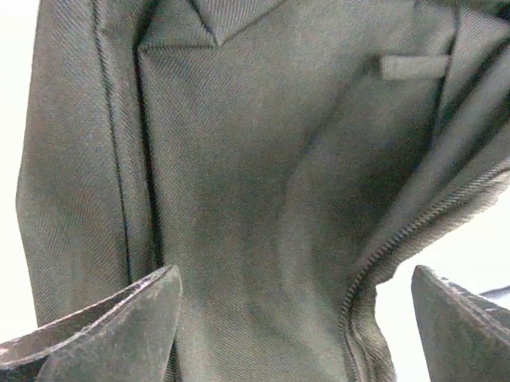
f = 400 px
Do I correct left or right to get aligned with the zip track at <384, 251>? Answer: It's right for the zip track at <384, 251>.
